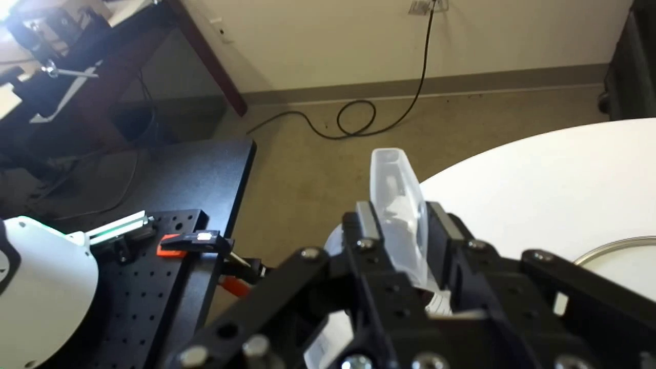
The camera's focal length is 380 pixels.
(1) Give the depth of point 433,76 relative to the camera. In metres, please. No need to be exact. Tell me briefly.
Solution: In this image, the depth of point 433,76 is roughly 1.75 metres.
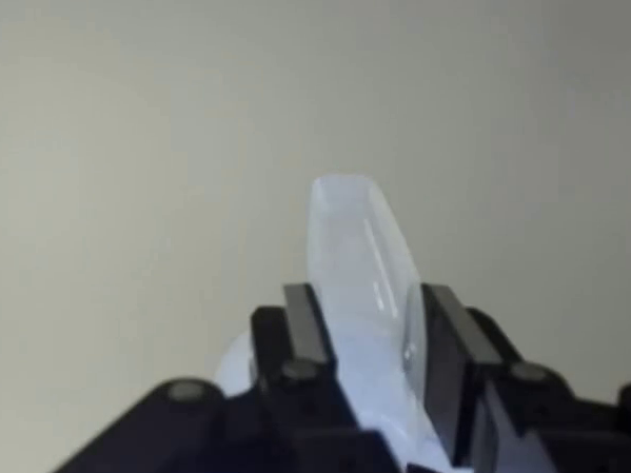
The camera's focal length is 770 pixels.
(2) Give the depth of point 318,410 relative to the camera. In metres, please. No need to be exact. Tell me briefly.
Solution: In this image, the depth of point 318,410 is roughly 0.12 metres.
